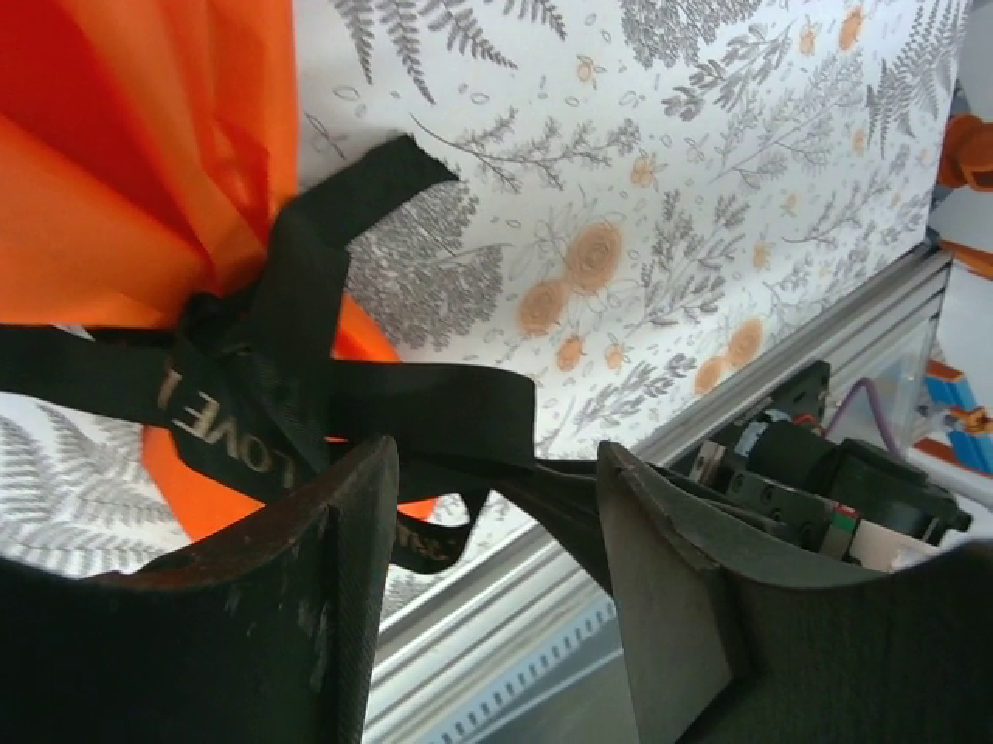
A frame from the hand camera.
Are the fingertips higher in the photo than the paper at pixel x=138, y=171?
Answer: No
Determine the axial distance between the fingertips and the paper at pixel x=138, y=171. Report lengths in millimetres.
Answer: 53 mm
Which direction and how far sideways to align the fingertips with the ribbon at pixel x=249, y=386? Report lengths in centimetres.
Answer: Left 6.8 cm
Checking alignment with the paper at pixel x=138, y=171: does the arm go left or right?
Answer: Left
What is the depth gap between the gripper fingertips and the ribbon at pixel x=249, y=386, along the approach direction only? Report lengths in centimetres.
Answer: 2.2 cm
